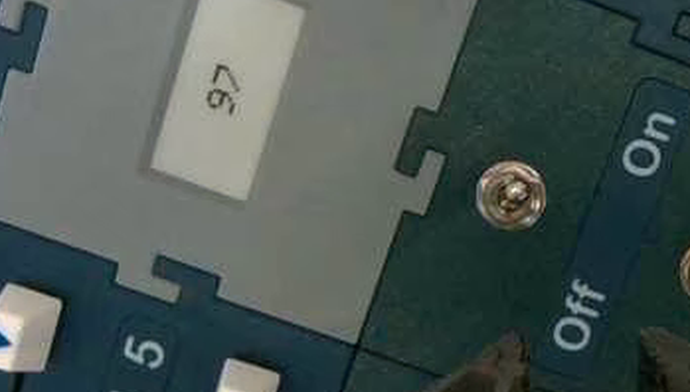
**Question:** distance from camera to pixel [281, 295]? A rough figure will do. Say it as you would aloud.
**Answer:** Two hundred seventeen millimetres.

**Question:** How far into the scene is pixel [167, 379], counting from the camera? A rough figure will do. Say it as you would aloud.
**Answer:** Two hundred twenty-five millimetres.

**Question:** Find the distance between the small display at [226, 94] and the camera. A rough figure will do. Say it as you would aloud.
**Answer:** Two hundred twelve millimetres.

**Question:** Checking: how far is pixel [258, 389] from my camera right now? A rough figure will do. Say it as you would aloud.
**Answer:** Two hundred ten millimetres.

